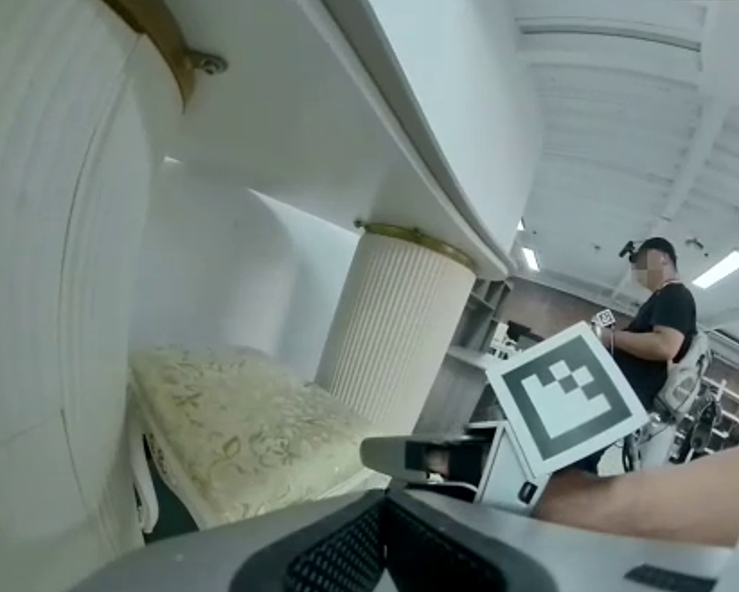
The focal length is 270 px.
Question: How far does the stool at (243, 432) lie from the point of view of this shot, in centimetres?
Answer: approximately 24.0 centimetres

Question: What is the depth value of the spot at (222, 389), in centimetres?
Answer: approximately 29.4 centimetres

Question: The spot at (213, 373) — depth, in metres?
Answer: approximately 0.324 metres

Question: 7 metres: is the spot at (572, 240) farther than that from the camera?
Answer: no

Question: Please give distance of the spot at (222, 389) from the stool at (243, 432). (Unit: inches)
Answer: approximately 3.1 inches

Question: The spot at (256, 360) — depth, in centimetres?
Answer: approximately 40.4 centimetres

